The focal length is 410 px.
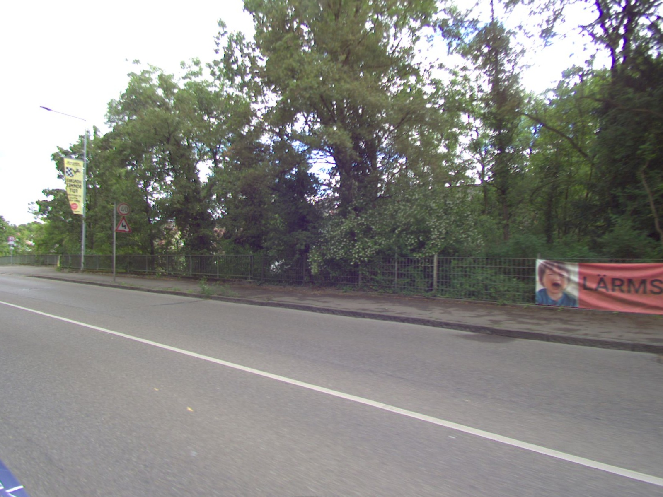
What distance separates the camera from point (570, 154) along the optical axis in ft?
52.1

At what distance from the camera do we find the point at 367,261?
12500 mm

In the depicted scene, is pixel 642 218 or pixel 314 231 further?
pixel 314 231

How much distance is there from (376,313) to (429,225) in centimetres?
395

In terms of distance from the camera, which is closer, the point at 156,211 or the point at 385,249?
the point at 385,249

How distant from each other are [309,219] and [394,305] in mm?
5427

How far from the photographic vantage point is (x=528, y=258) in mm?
10891

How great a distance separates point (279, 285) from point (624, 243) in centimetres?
1035

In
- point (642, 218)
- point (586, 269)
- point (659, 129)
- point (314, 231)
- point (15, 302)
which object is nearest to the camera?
point (586, 269)

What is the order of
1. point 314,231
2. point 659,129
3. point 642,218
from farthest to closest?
point 314,231 > point 659,129 > point 642,218

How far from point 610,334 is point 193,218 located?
18313 mm

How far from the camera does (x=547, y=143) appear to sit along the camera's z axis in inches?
443

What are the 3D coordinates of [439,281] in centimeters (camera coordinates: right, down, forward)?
(315, 96, 1237)

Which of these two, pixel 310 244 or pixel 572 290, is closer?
pixel 572 290

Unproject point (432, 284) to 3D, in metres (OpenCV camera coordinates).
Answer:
(2.91, 1.00, 12.12)

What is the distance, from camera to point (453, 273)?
11709 mm

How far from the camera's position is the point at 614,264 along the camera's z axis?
344 inches

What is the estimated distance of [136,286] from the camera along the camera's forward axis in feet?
55.8

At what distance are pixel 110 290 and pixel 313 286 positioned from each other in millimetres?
8811

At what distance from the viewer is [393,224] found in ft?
41.5

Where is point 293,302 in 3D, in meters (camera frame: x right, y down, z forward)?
(-1.03, 1.44, 11.21)

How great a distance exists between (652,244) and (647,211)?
2553 mm

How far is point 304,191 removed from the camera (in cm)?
1578
